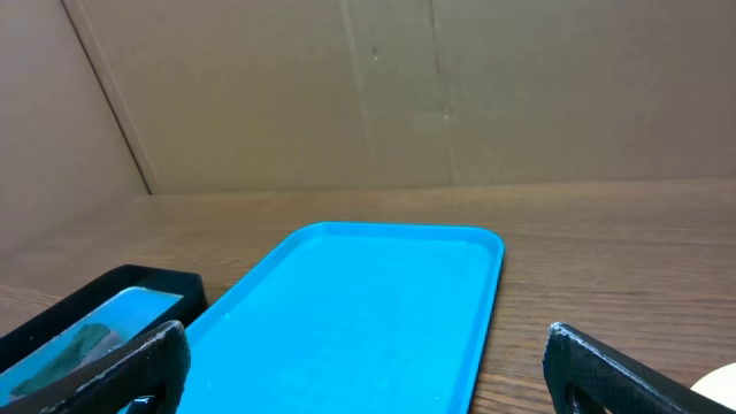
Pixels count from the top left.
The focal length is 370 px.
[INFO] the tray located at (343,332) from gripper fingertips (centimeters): 28.2
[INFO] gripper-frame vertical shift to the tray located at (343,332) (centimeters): 19.1 down
